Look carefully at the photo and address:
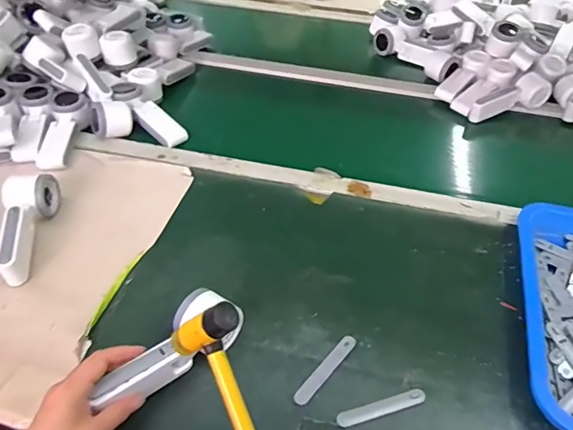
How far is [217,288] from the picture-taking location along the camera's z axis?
575mm

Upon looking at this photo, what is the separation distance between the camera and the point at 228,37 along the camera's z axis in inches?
70.91

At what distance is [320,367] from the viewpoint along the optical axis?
1.632ft

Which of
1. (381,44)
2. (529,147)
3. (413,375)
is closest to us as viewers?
(413,375)

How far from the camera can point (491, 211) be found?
678 millimetres

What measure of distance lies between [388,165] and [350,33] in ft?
3.238

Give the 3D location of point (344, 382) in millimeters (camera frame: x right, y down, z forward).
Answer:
(61, 176, 485)

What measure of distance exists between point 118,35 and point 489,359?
0.805 meters

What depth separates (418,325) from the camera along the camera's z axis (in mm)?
541

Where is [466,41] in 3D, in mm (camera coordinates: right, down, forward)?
(370, -354, 940)

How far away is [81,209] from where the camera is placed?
67.1cm

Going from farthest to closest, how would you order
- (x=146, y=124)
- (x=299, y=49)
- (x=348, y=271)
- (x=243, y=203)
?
(x=299, y=49), (x=146, y=124), (x=243, y=203), (x=348, y=271)

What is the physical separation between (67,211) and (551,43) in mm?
1001

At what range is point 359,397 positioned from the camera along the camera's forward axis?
0.473 m

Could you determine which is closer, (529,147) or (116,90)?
(116,90)

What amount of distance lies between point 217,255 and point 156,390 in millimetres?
196

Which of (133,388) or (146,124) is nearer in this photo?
(133,388)

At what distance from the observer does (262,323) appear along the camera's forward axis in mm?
544

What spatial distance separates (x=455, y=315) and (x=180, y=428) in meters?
0.334

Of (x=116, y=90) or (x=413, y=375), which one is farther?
(x=116, y=90)

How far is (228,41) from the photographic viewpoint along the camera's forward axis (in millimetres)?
1812

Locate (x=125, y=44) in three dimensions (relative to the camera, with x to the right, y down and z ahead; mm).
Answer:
(-300, -319, 877)

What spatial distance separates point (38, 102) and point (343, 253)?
0.581m
